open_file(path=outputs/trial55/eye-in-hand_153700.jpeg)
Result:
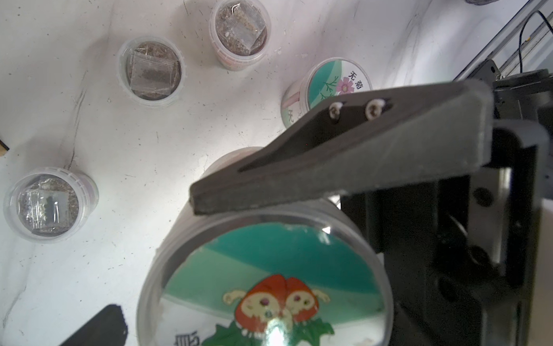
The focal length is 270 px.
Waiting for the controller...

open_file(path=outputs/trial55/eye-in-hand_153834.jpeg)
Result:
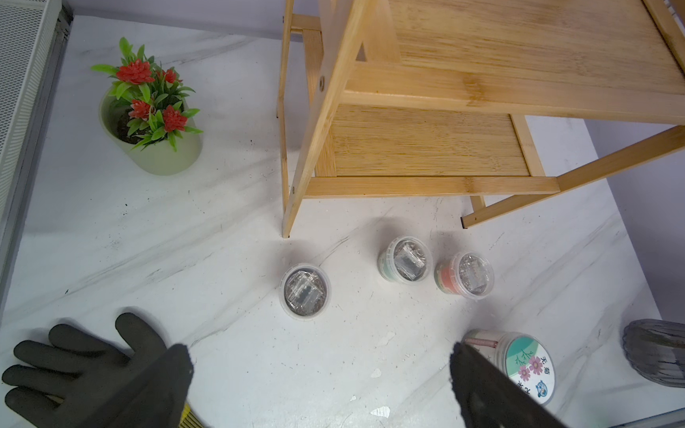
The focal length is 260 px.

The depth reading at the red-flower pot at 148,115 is 28.4 cm.
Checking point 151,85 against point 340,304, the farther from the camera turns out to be point 340,304.
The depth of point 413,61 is 15.7 cm.
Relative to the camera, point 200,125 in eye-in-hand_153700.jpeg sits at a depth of 34.1 cm.
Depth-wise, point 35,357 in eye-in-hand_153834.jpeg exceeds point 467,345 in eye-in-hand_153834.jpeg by 18.7 cm.
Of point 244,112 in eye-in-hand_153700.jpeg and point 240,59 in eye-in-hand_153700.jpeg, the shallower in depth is point 240,59 in eye-in-hand_153700.jpeg.
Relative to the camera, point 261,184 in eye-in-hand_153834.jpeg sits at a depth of 43.6 cm.
